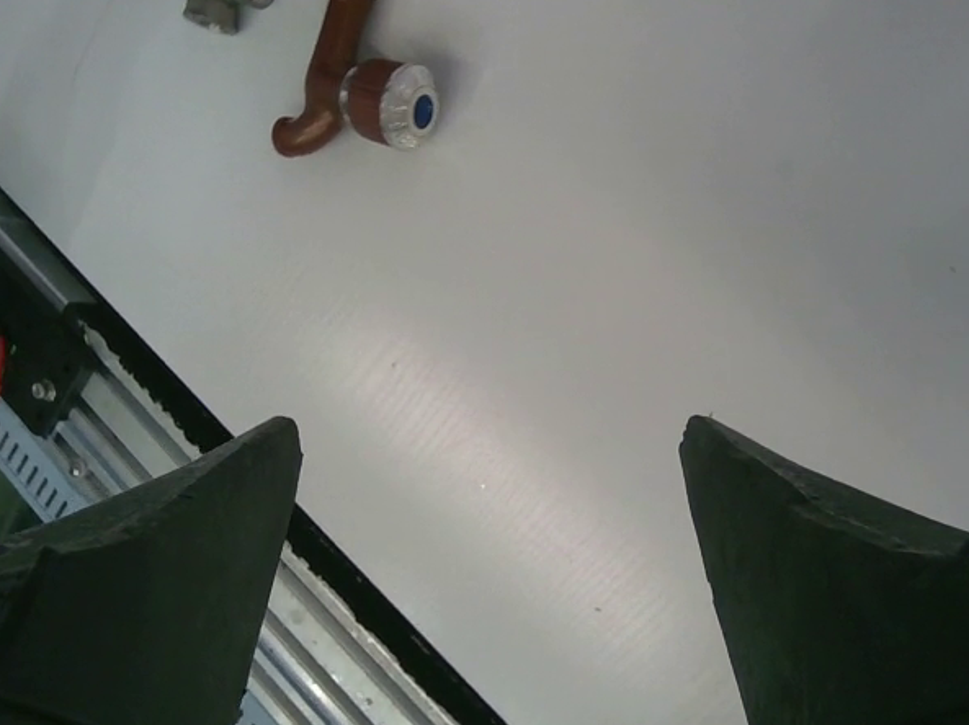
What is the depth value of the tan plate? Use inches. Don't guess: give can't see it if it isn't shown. can't see it
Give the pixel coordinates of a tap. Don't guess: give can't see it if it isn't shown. [332, 56]
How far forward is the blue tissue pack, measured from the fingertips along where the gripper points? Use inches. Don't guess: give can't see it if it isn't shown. can't see it
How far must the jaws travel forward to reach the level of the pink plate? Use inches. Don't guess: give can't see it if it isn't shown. can't see it
